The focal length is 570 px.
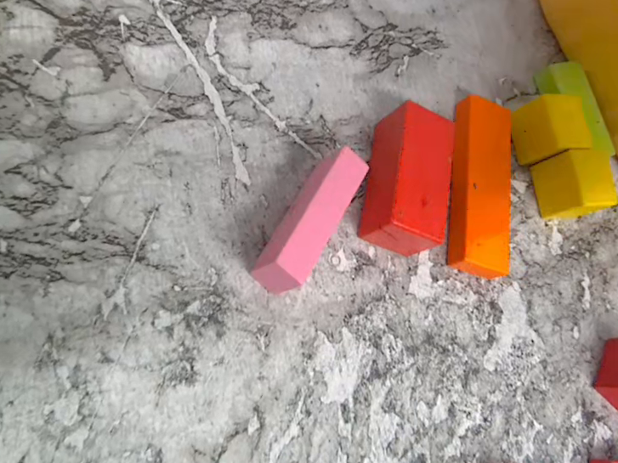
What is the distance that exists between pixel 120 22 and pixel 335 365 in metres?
0.16

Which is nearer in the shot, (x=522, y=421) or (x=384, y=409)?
(x=384, y=409)

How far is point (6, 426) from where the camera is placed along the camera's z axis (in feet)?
0.62

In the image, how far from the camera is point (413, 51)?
30.3cm

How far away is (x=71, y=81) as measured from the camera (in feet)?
0.71

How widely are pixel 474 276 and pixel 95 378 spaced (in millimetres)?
182

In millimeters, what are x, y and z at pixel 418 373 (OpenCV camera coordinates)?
(49, 59, 264)

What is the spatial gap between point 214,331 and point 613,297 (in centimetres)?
23.8

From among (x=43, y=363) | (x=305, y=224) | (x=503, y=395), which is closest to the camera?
(x=43, y=363)

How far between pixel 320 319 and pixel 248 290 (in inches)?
1.34

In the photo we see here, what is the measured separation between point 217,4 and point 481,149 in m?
0.15

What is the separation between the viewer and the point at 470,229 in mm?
276

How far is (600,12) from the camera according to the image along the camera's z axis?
1.057 ft

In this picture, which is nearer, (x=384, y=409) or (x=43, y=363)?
(x=43, y=363)

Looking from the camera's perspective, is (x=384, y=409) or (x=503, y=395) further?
(x=503, y=395)

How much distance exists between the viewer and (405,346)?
0.864ft

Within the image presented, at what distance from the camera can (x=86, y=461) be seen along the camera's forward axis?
0.20 metres

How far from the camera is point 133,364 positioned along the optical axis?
0.687 ft

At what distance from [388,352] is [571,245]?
0.14m

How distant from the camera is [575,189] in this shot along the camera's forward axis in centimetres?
30.0

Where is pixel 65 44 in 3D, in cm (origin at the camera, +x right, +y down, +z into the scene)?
(-9.5, -6.9, 21.8)

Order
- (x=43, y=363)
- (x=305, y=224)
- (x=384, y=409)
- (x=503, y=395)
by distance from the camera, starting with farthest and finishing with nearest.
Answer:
(x=503, y=395), (x=384, y=409), (x=305, y=224), (x=43, y=363)

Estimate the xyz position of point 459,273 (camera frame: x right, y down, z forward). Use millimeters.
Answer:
(75, 19, 287)
